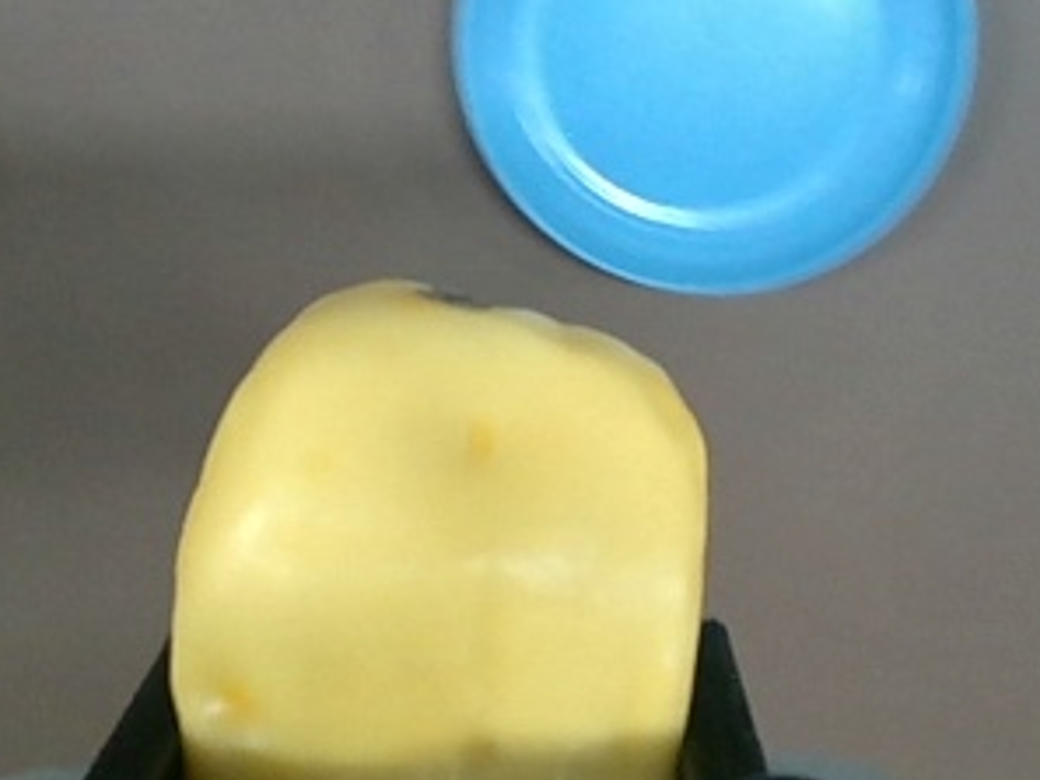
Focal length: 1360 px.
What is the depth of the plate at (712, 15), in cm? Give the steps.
True size ~ 20.1 cm
Edge pixels: (453, 36), (975, 36)
Size in the image = 975 - 453 = 522 px
Depth = focal length * true size / size in the image = 1360 * 20.1 / 522 = 52.4 cm
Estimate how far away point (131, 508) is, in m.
0.60
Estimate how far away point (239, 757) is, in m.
0.13
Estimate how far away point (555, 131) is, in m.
0.55
